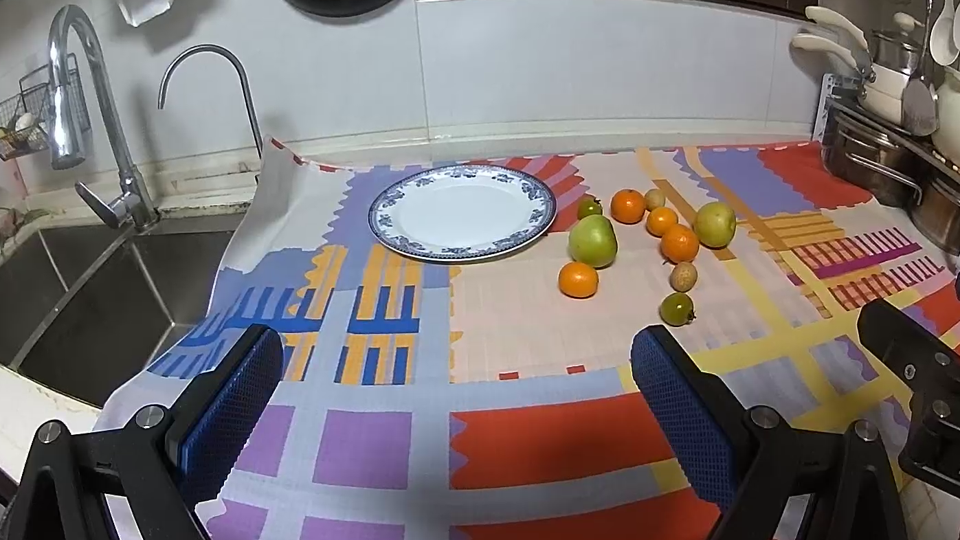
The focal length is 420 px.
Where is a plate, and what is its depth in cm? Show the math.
Pixel: (448, 214)
Endpoints: (369, 212), (556, 212)
Size in pixels = 556 - 369 = 187 px
Physical size ≈ 21.7 cm
Distance = focal length × physical size / size in pixels = 420 × 21.7 / 187 = 48.7 cm
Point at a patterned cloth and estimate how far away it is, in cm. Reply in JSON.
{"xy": [455, 452], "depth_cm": 23.6}
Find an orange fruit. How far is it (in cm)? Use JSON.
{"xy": [578, 279], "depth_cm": 34.8}
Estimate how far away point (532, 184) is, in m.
0.528
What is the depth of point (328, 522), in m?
0.191
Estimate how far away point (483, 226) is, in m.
0.468
